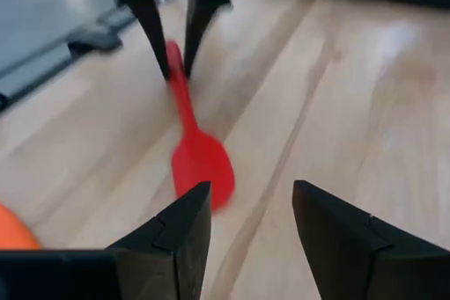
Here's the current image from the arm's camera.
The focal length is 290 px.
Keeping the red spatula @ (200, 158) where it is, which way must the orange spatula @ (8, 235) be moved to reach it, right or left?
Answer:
right
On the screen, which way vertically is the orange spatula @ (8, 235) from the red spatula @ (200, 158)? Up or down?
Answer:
down
